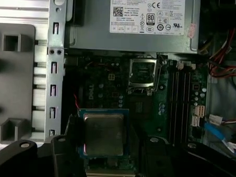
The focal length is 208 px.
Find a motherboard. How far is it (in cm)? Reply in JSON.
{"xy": [106, 87], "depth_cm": 36.0}
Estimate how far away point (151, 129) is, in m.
0.364
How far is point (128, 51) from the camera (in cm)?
22.5
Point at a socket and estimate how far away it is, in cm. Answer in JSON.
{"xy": [143, 73], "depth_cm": 36.1}
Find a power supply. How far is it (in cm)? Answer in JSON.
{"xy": [138, 14], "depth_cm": 21.6}
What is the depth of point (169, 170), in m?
0.084
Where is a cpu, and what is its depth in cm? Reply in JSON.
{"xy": [102, 132], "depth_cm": 15.3}
